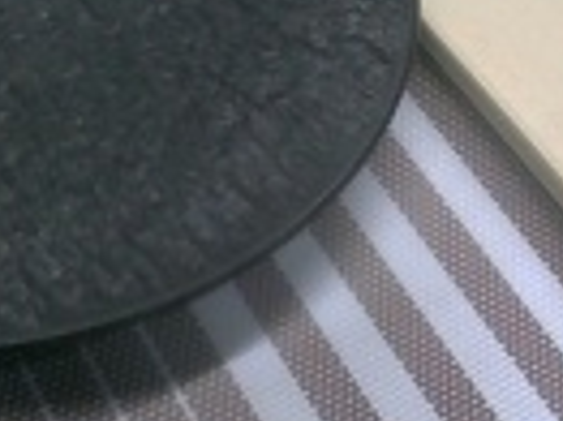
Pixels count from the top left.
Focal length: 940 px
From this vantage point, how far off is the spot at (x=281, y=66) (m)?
0.224 meters.
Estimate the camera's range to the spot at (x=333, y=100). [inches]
8.5 inches.
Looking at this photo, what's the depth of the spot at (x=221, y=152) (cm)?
20.9 centimeters.
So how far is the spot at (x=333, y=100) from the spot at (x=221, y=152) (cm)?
2.9 centimeters.
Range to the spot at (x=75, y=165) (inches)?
8.2 inches.
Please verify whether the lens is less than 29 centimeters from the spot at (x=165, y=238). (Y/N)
Y.
